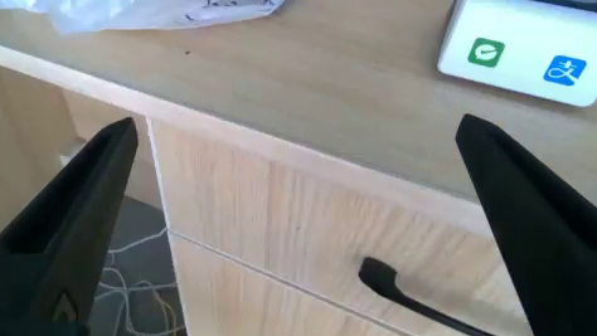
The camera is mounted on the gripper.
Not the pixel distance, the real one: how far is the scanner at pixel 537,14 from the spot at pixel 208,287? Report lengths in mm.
Around 322 mm, point to point.

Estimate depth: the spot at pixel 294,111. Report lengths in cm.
That's 24.2 cm.

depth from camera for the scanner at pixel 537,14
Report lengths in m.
Its depth is about 0.236 m.

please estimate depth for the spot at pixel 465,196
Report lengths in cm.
Depth: 20.8 cm.

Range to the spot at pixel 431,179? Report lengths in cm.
It's about 21.4 cm away.

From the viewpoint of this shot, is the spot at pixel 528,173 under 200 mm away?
yes

